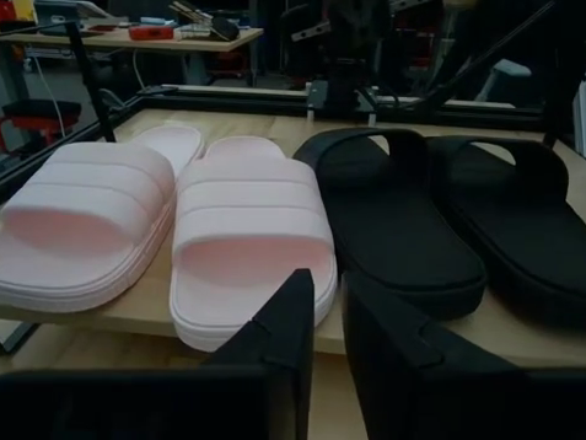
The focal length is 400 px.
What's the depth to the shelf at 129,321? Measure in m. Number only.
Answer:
0.230
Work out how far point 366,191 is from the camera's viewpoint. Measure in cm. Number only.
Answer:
30.8
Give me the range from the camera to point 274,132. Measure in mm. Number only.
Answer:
653
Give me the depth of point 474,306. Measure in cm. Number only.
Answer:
21.9
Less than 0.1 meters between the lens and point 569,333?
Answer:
no
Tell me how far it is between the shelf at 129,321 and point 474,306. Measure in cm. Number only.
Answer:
19.7
